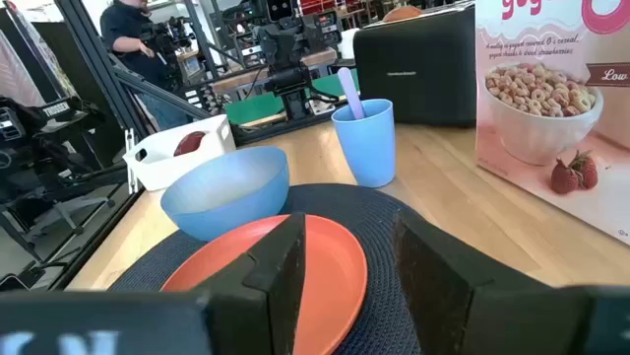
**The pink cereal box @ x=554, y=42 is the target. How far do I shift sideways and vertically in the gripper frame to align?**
right 185 millimetres, up 66 millimetres

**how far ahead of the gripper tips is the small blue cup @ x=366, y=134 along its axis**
around 280 millimetres

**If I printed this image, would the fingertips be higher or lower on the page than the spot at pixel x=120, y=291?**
higher

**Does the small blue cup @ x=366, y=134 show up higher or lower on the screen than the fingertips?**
higher

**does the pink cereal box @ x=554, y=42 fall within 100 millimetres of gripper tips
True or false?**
false

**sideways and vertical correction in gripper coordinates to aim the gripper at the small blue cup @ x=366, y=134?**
right 53 millimetres, down 34 millimetres

